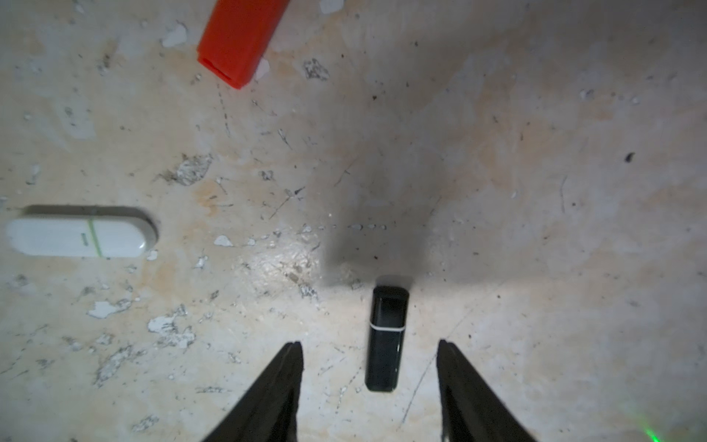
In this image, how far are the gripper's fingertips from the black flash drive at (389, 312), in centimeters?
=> 2.6cm
